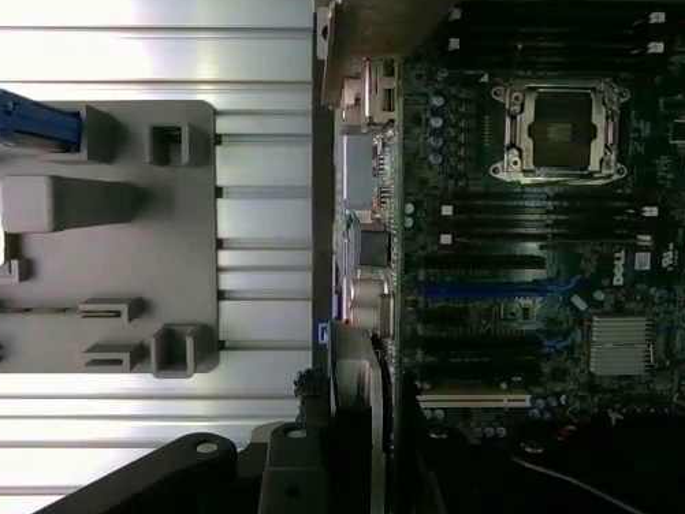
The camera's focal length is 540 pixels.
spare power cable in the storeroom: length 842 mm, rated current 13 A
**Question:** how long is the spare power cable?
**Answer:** 842 mm

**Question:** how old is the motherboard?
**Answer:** Can't tell from the photo.

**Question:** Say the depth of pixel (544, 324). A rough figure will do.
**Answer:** 16 in

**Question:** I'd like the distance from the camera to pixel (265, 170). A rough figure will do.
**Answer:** 16 in

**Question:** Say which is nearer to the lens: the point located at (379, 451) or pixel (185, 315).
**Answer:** the point located at (379, 451)

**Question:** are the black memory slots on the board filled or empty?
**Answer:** They look empty, with no memory sticks standing in them.

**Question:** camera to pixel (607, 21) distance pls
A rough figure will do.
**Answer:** 15 in

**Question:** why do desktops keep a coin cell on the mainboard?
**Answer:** It keeps the real-time clock running, and on many boards the BIOS settings too, when the power is off.

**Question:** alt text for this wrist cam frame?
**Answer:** Top-down view of a Dell motherboard next to a grey fixture on a ribbed metal surface, with gripper parts at the bottom edge.

